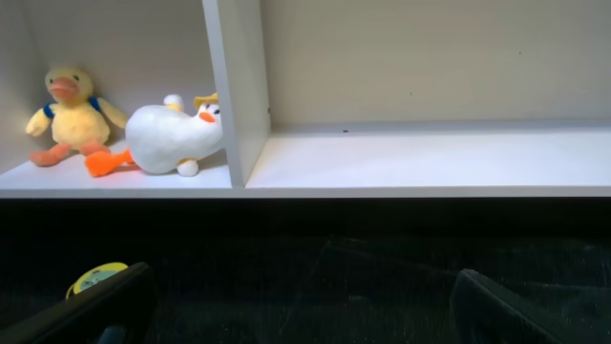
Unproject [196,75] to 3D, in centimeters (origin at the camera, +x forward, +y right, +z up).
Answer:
(45.8, -16.1, 14.8)

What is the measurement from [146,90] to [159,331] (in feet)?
1.17

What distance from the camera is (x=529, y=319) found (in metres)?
0.07

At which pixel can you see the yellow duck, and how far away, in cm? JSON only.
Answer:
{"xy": [66, 114], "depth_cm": 42.8}

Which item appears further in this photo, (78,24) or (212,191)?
(78,24)

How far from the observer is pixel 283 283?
11.95 inches

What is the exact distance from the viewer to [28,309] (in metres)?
0.29

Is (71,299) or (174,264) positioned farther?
(174,264)

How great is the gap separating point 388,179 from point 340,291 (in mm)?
130

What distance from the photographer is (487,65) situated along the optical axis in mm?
449

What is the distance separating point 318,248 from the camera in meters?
0.34

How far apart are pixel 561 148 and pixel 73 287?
1.891ft

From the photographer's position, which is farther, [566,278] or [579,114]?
[579,114]

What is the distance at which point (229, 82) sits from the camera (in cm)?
30.3

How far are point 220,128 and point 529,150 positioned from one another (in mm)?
377

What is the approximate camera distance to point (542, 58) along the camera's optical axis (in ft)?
1.45

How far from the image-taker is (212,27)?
0.28 m

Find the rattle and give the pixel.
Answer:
[95,278]

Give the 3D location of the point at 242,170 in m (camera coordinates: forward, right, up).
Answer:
(0.336, -0.067, 0.005)
